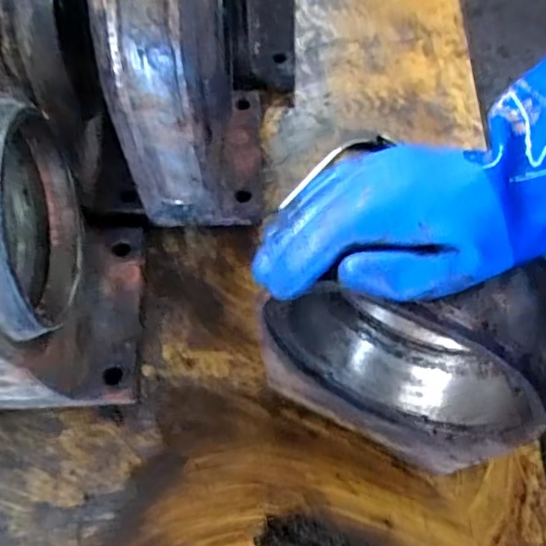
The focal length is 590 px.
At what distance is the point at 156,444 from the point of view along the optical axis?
613 mm

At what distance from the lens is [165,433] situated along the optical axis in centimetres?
61.9

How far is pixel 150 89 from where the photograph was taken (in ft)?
1.780

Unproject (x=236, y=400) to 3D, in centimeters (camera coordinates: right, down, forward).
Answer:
(-3.8, 14.1, 63.6)

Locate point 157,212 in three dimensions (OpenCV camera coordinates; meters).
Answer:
(-0.133, -0.068, 0.715)

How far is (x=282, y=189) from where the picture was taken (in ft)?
2.594

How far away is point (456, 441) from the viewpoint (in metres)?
0.495

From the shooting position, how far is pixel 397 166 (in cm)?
34.6

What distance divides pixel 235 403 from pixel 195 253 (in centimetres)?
19.7

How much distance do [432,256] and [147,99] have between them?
331 millimetres

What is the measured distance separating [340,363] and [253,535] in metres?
0.198

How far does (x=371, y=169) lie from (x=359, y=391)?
24.2 centimetres

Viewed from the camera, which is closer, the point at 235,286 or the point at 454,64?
the point at 235,286

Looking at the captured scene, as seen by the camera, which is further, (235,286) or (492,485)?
(235,286)

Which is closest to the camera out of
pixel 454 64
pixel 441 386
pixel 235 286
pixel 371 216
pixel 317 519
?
pixel 371 216

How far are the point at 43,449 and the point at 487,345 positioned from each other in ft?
1.559

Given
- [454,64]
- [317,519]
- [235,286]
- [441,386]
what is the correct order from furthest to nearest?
1. [454,64]
2. [235,286]
3. [317,519]
4. [441,386]

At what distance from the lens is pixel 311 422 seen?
2.063ft

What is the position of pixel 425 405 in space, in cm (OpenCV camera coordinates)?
(13.7, 11.9, 50.6)

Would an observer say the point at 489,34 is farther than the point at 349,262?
Yes

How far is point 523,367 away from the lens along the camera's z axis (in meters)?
0.347

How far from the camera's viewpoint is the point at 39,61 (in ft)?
1.806

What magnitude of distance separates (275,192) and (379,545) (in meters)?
0.452
